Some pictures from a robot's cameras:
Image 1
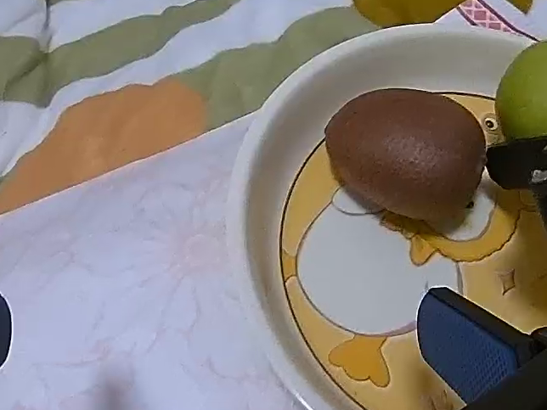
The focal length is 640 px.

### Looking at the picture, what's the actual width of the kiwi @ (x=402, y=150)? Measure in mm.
approximately 63 mm

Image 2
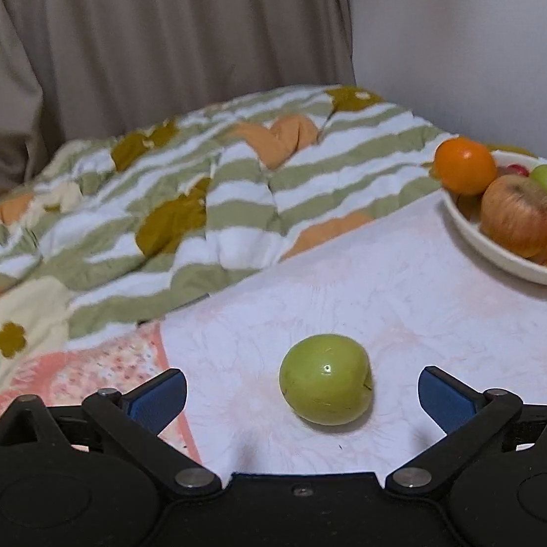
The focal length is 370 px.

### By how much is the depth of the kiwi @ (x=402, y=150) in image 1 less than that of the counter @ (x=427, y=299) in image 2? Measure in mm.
53 mm

